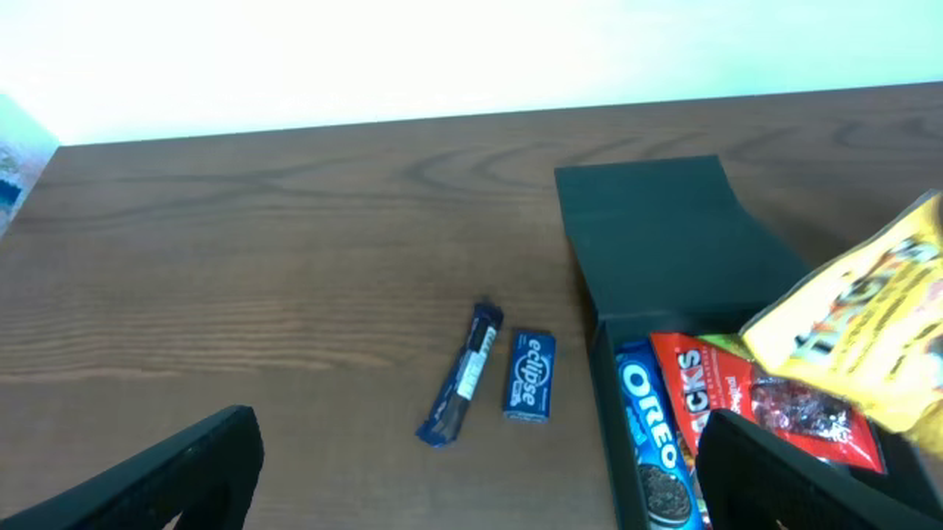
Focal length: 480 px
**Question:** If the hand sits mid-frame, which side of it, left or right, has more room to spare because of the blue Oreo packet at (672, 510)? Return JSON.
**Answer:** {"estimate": "left"}

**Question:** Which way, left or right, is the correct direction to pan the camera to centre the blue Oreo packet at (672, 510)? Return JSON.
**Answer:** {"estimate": "right"}

